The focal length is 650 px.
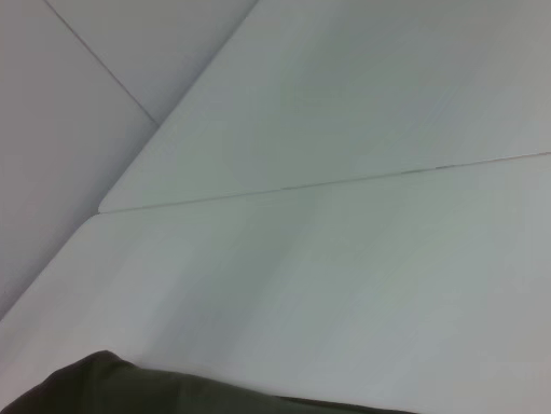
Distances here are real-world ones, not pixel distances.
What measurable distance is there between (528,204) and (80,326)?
0.491 meters

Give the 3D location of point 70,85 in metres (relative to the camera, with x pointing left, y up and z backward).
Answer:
(0.297, 0.176, -0.960)

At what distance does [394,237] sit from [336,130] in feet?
0.682

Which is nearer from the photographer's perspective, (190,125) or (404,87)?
(404,87)

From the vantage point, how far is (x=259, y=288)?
552mm

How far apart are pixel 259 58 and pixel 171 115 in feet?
0.575

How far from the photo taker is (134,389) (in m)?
0.526

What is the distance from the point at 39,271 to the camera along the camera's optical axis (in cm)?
93.1

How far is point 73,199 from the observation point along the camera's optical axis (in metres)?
0.968

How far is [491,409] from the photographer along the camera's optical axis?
1.119 ft

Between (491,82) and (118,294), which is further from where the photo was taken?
(118,294)

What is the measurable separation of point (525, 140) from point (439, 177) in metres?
0.068

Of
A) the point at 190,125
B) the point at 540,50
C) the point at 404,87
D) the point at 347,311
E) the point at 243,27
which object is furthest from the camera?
the point at 243,27

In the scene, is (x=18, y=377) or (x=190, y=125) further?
(x=190, y=125)

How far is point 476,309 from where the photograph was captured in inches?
15.50

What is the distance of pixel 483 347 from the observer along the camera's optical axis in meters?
0.371

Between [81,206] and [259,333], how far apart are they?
1.809 feet

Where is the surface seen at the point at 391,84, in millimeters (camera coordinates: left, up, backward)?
(-119, 125, -668)

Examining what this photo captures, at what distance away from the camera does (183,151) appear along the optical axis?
903mm

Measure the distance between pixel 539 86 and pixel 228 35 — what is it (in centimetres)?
74.6

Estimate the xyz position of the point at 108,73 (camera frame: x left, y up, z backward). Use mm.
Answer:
(254, 202, -1003)

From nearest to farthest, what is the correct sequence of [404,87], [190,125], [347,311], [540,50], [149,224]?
1. [347,311]
2. [540,50]
3. [404,87]
4. [149,224]
5. [190,125]

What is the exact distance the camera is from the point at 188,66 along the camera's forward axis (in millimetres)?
1108
